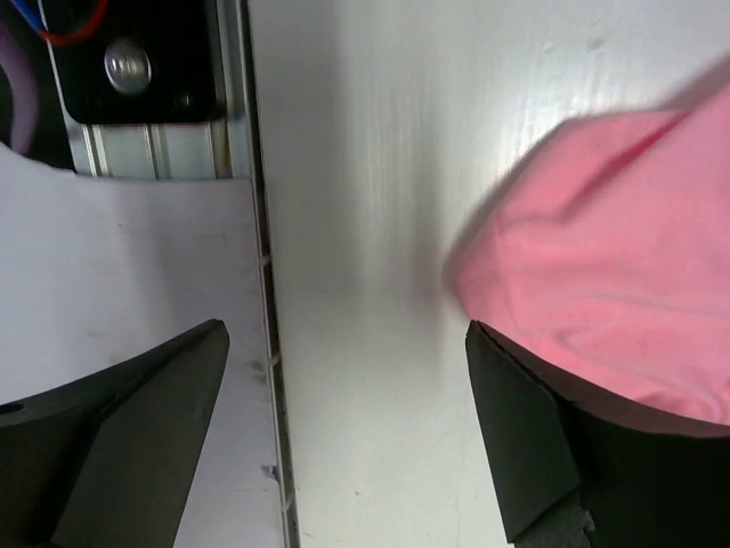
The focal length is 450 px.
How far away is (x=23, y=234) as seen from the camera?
0.732 feet

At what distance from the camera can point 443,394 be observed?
0.724 ft

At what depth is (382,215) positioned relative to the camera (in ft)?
0.644

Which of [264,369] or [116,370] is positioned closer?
[116,370]

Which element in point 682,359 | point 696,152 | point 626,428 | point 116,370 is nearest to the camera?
point 626,428

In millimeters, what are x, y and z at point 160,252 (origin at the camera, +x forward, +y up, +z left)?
(214, 14, 99)

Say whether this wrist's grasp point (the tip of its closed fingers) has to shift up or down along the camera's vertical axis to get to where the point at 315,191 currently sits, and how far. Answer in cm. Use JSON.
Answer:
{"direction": "up", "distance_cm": 5.6}

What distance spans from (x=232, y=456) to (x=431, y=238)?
164 millimetres

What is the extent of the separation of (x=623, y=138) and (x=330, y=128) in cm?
11.6

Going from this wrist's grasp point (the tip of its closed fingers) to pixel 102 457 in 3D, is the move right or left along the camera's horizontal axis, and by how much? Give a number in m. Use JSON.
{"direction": "left", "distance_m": 0.041}

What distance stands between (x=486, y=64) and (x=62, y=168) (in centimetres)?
19.6

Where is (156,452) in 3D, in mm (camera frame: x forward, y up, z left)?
(100, -39, 47)

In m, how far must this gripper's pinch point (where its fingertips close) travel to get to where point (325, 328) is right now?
0.070

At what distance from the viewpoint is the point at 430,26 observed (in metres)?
0.170

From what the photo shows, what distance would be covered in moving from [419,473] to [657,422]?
189 mm

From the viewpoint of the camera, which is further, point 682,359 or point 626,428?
point 682,359

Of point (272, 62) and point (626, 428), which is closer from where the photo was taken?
point (626, 428)

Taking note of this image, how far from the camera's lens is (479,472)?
0.232 metres

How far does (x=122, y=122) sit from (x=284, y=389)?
5.75 inches

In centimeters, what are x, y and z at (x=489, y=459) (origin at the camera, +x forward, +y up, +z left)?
(12.5, -5.0, -3.5)

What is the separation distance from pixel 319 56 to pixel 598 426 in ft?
0.549

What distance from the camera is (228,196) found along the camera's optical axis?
0.200m

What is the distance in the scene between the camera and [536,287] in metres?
0.191

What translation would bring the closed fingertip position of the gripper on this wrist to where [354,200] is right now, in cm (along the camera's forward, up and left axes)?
(4.7, 5.2, -0.1)

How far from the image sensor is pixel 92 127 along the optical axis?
0.656 feet

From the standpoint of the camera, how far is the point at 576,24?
163 millimetres

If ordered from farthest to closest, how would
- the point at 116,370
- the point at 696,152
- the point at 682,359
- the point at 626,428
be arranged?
the point at 682,359 → the point at 696,152 → the point at 116,370 → the point at 626,428
